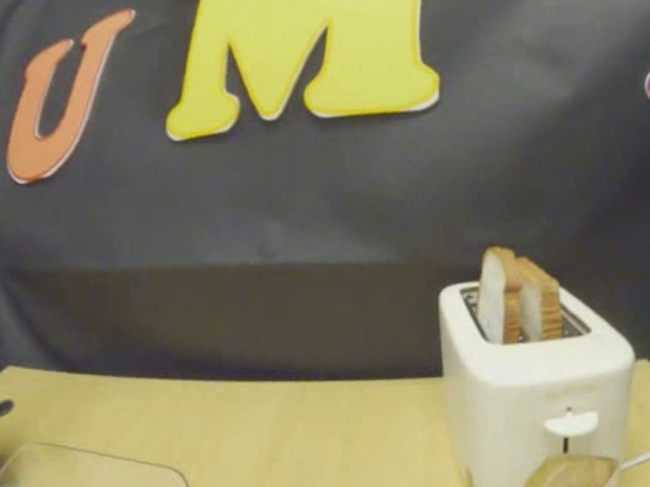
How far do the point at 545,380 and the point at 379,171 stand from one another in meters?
0.31

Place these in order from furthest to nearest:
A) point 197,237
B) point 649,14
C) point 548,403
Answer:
point 197,237 > point 649,14 > point 548,403

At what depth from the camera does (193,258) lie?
598mm

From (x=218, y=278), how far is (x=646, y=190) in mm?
510

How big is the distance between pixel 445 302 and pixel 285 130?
0.946ft

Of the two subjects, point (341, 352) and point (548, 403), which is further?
point (341, 352)

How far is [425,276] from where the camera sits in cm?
50.3

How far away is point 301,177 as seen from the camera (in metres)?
0.53

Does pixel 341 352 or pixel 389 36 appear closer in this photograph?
pixel 389 36

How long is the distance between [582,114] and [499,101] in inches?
3.30

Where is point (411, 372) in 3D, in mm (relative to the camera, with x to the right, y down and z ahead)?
(103, 179, 556)

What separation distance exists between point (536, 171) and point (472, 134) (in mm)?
78

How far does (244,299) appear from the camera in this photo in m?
0.59

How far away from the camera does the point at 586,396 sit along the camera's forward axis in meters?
0.24

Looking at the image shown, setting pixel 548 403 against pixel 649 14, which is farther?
pixel 649 14

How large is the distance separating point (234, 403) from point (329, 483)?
0.746ft

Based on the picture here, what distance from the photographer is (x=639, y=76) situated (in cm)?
37.2

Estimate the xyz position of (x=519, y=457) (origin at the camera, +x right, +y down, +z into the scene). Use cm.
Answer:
(12.1, 16.1, 26.1)

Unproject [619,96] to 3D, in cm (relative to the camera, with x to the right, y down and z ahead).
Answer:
(26.8, -18.4, 38.5)

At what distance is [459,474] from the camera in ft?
1.16

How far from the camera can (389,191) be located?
19.46 inches

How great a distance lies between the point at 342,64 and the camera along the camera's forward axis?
493 millimetres

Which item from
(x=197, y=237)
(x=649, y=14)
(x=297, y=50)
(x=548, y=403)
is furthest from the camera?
(x=197, y=237)
